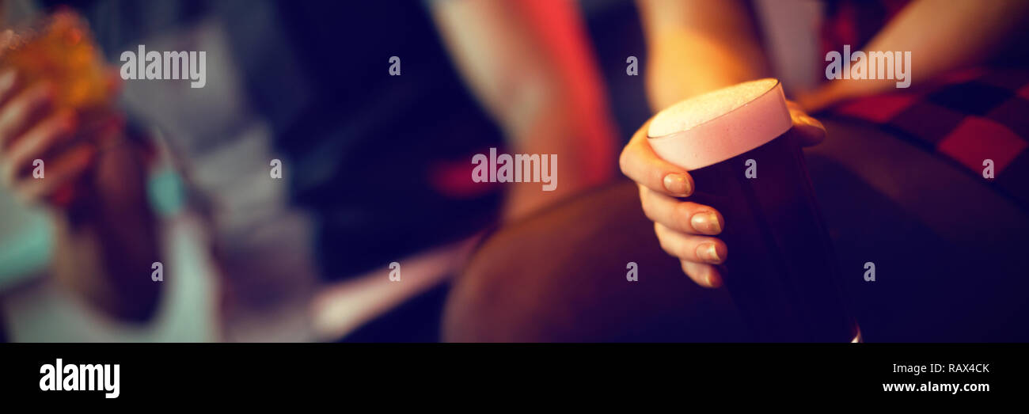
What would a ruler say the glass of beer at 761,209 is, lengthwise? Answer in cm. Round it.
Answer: 15
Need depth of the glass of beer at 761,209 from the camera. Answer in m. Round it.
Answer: 0.38
